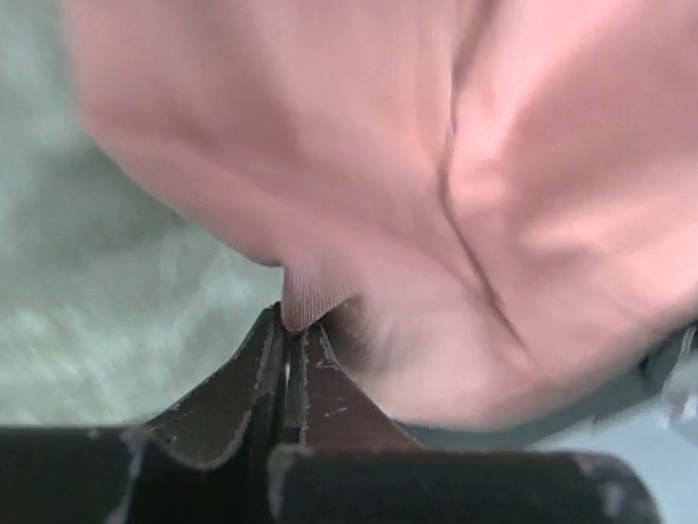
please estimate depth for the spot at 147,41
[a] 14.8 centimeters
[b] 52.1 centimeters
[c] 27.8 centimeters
[a] 14.8 centimeters
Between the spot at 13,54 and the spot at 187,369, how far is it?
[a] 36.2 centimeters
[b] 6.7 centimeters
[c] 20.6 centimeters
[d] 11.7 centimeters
[d] 11.7 centimeters
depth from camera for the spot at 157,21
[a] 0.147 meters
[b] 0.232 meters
[a] 0.147 meters
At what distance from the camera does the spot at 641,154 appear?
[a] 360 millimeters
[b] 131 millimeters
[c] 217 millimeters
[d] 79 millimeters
[c] 217 millimeters
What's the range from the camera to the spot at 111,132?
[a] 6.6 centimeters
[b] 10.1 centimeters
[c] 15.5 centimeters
[c] 15.5 centimeters
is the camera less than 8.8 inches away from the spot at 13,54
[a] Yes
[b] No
[a] Yes
